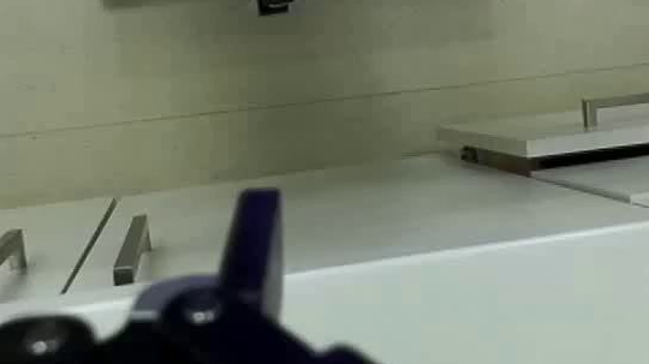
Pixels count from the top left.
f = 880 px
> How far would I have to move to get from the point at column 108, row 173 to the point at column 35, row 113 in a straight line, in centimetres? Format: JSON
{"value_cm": 12.4}
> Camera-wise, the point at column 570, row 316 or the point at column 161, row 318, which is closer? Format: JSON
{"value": "point at column 161, row 318"}
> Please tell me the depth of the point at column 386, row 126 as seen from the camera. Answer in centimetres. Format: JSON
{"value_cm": 125.5}
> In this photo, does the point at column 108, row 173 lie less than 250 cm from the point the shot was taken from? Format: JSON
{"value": true}
